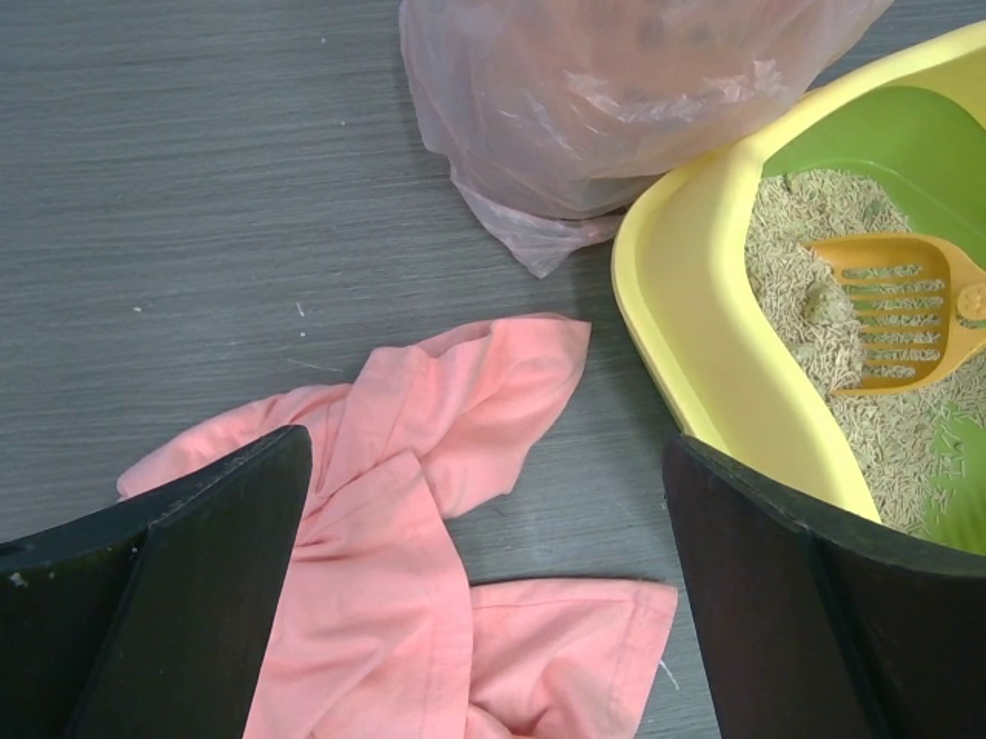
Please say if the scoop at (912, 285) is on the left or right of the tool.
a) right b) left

a

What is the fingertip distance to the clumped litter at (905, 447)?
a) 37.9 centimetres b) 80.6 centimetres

a

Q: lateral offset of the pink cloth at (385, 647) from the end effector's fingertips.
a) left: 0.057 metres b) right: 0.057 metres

a

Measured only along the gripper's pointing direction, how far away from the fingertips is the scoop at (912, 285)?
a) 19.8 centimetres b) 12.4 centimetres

a

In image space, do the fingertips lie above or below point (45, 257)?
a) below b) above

a

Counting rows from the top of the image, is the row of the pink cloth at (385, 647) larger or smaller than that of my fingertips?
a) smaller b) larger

b

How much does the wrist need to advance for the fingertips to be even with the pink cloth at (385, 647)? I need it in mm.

11 millimetres

